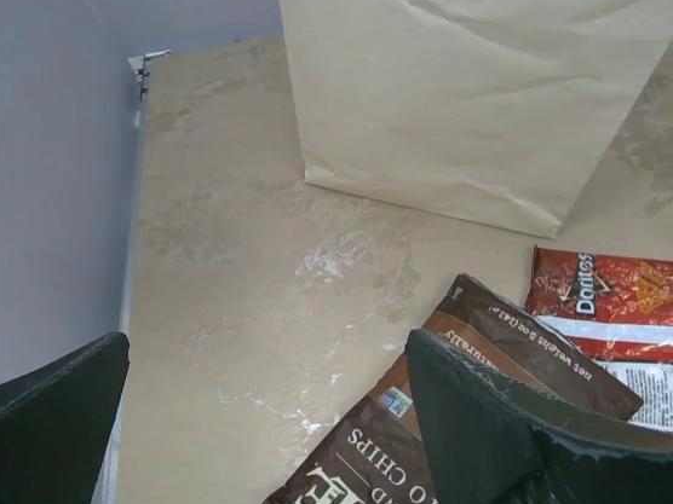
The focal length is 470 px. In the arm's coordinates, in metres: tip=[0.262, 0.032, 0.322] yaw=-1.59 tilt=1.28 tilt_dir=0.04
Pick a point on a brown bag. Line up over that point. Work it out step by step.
Brown bag: pixel (362, 487)
Spot straight below the gripper: (345, 431)
Gap right in the image ≈ 0.011 m
Gap up in the image ≈ -0.044 m
Image right, in the arm's axes = (cos(yaw), sin(yaw)) = (cos(-1.59), sin(-1.59)) = (-0.019, -1.000)
Image up, in the arm's axes = (-sin(yaw), cos(yaw)) = (1.000, -0.019)
Move = gap right × image right + gap up × image up = 0.011 × (-0.019, -1.000) + (-0.044) × (1.000, -0.019) = (-0.044, -0.010) m
Goal = tip + move = (0.262, 0.032) + (-0.044, -0.010) = (0.218, 0.022) m
Distance to move = √((-0.044)² + (-0.010)²) = 0.045 m
Lined up before moving (within 0.02 m)? 0.045 ≥ 0.02, so no
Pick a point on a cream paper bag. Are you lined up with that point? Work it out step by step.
Cream paper bag: pixel (467, 93)
Spot straight below the gripper: (345, 431)
Gap right in the image ≈ 0.110 m
Gap up in the image ≈ 0.205 m
Image right, in the arm's axes = (cos(yaw), sin(yaw)) = (cos(-1.59), sin(-1.59)) = (-0.019, -1.000)
Image up, in the arm's axes = (-sin(yaw), cos(yaw)) = (1.000, -0.019)
Move = gap right × image right + gap up × image up = 0.110 × (-0.019, -1.000) + 0.205 × (1.000, -0.019) = (0.203, -0.114) m
Goal = tip + move = (0.262, 0.032) + (0.203, -0.114) = (0.465, -0.082) m
Distance to move = √(0.203² + (-0.114)²) = 0.233 m
Lined up (within 0.02 m)? 0.233 ≥ 0.02, so no
